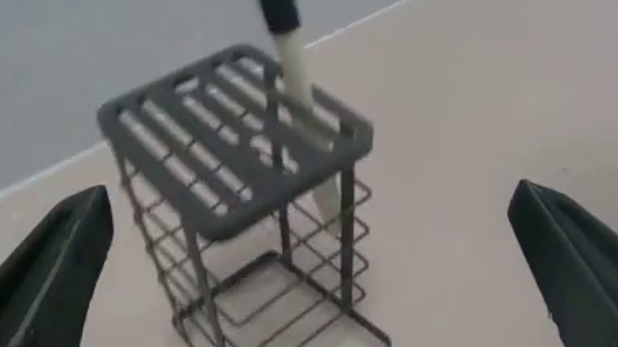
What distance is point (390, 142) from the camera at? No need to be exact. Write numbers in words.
sixty centimetres
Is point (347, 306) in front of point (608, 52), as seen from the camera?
yes
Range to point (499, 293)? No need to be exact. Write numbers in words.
forty-two centimetres
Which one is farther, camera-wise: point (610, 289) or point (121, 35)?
point (121, 35)
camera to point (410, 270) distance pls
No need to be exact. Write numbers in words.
forty-four centimetres
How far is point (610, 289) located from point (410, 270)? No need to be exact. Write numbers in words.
thirty-six centimetres
